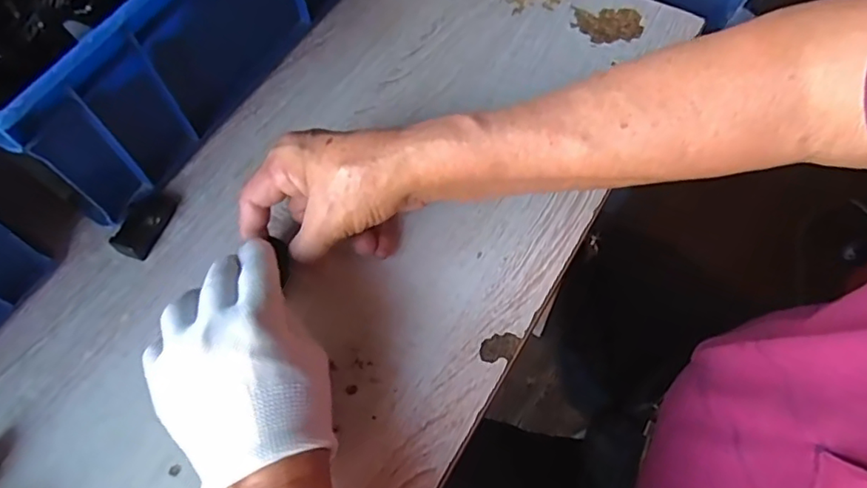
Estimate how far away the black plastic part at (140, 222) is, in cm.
41.8
